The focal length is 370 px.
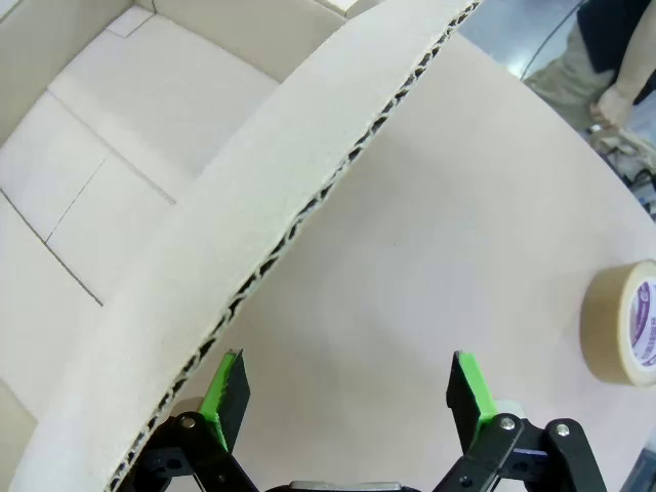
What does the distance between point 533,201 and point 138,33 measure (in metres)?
0.389

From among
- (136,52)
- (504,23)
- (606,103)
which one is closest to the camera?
(136,52)

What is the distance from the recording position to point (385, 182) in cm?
27.3

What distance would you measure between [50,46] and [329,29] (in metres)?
0.256

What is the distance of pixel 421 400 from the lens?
0.824 feet

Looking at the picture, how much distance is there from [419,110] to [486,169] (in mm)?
74

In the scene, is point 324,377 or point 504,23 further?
point 504,23

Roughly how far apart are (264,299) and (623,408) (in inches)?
14.24

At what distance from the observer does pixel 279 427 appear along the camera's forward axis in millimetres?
237

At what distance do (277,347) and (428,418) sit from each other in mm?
123

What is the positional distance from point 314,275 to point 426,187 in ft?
0.360

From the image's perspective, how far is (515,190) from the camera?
0.941 ft

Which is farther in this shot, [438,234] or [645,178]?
[645,178]

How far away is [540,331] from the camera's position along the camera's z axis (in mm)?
271

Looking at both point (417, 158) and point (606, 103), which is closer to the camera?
point (417, 158)

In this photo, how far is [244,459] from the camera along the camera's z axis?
0.230 meters

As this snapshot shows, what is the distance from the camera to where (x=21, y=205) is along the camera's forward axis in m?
0.233

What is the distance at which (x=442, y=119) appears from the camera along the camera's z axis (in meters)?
0.288

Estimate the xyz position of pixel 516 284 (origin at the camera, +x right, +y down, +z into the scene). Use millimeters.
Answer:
(147, 24, 274)

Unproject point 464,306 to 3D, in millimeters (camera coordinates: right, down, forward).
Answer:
(98, 39, 266)

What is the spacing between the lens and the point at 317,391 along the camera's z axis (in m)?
0.244

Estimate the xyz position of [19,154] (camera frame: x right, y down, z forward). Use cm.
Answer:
(-28.2, -9.0, 23.9)

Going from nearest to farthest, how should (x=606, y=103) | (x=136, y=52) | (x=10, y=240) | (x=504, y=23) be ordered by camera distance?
(x=10, y=240), (x=136, y=52), (x=606, y=103), (x=504, y=23)
